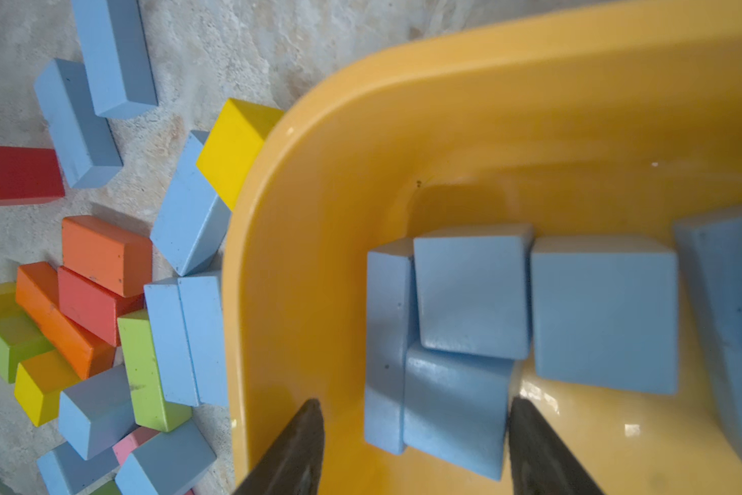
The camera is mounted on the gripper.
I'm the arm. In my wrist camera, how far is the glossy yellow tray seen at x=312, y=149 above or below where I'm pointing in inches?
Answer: up by 2.7 inches
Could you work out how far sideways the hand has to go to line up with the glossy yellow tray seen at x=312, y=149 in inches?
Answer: left by 0.9 inches
